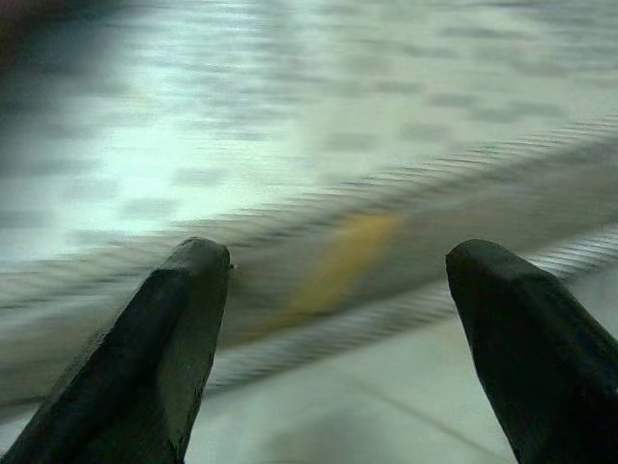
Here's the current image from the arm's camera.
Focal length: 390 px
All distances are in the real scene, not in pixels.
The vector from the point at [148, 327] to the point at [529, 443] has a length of sixty-seven millimetres.
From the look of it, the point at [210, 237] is one hundred eleven millimetres from the camera.
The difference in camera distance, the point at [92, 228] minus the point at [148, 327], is fifty millimetres.
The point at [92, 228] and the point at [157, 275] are fifty-one millimetres apart.
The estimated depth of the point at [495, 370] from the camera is seventy-nine millimetres.
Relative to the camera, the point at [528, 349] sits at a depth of sixty-seven millimetres.
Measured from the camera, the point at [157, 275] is seventy-three millimetres away.
